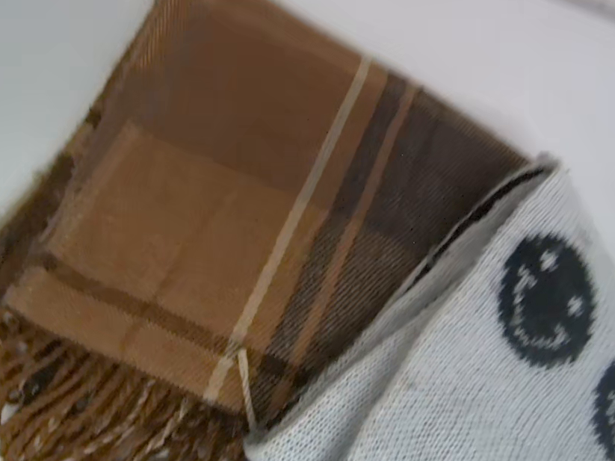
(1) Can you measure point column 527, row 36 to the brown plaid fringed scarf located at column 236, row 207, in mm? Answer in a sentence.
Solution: As the crow flies, point column 527, row 36 to the brown plaid fringed scarf located at column 236, row 207 is 275 mm.
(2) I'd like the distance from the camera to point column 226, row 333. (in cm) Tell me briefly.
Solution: Point column 226, row 333 is at a depth of 26.0 cm.
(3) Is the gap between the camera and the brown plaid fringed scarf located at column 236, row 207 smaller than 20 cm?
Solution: no
